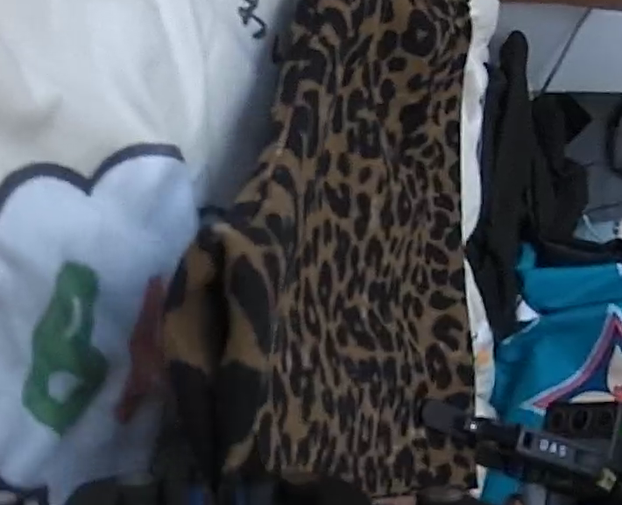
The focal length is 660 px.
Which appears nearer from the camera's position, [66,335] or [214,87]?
[66,335]

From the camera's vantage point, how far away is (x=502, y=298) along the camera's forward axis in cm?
70.3

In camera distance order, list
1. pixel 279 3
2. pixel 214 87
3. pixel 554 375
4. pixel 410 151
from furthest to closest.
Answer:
pixel 554 375 → pixel 410 151 → pixel 279 3 → pixel 214 87

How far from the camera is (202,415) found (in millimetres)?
140

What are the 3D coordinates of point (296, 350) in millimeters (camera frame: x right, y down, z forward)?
(-6, 41, 269)

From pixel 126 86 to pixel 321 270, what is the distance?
142mm

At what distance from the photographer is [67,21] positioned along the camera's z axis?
16.2cm

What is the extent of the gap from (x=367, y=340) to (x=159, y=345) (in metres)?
0.182

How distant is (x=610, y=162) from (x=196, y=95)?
1.051 m

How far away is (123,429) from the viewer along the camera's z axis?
0.590ft

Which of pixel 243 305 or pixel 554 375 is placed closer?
pixel 243 305

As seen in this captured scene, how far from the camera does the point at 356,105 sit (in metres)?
0.337

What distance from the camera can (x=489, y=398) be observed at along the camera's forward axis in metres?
0.798

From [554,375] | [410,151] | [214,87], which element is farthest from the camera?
[554,375]

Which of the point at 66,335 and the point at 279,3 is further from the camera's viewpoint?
the point at 279,3

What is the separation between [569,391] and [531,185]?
0.899ft

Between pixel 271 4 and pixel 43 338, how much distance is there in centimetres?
18.5

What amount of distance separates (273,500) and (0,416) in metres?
0.079

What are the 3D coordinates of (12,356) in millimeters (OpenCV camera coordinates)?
(-73, 25, 146)

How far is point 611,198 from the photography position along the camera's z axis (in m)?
1.127

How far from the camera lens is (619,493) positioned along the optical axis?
42.6cm

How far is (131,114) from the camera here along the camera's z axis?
188 millimetres

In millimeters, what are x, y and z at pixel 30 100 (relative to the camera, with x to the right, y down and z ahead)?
(-70, -40, 151)
